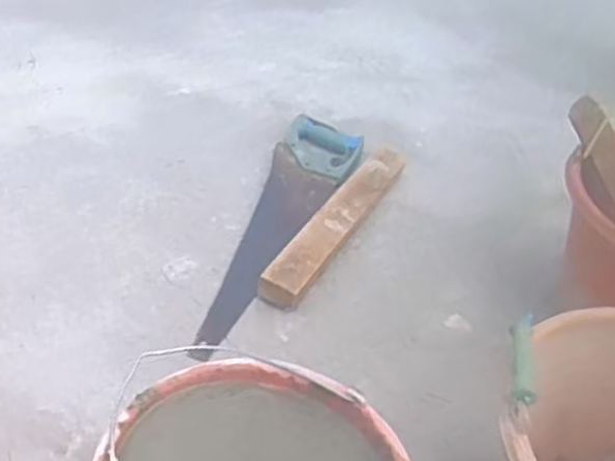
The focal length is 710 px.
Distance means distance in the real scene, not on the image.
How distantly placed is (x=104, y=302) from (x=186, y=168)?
328mm

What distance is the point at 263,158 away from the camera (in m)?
1.212

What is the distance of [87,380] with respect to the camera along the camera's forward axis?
0.825 m

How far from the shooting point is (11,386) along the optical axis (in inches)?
32.06

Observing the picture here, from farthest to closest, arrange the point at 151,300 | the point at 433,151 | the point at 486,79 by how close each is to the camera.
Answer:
the point at 486,79, the point at 433,151, the point at 151,300

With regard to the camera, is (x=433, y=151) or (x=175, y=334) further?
(x=433, y=151)

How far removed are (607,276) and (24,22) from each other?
1376 mm

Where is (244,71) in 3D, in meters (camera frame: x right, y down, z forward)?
(-0.140, -0.353, 1.579)

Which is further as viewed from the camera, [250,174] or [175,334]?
[250,174]

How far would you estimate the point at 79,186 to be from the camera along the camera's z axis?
1.125m

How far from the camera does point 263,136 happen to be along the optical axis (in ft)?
4.177

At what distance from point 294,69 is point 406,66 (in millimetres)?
251

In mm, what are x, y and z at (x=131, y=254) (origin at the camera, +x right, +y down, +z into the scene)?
(-250, 35, 1001)

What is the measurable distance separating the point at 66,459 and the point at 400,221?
2.012 feet

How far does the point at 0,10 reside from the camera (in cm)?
158.9

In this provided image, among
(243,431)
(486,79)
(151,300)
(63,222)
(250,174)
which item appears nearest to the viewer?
(243,431)

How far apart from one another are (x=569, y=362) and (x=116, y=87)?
41.13 inches

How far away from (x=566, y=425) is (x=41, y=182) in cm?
84.1

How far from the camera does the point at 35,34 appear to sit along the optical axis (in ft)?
5.136

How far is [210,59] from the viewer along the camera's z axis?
5.351 ft

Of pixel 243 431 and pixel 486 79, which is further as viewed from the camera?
pixel 486 79

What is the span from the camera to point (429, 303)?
0.956 m

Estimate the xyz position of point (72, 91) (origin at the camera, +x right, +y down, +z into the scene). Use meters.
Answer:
(-0.467, -0.277, 1.398)
